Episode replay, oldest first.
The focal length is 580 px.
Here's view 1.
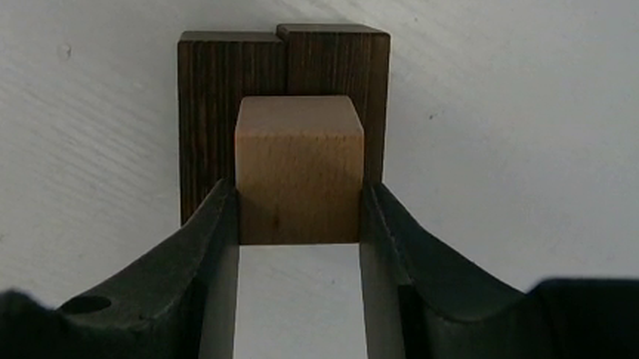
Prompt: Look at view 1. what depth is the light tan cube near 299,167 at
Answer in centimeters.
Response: 13.2

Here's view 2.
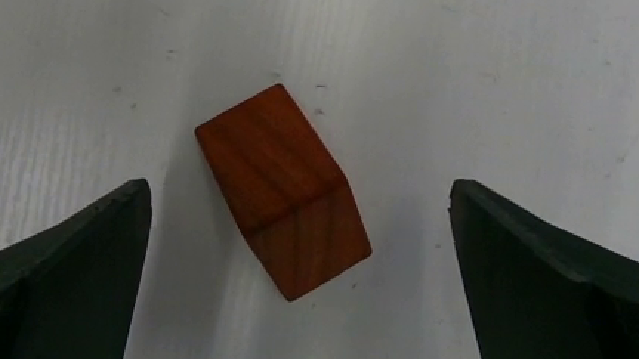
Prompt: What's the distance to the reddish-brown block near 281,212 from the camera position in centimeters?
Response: 15.6

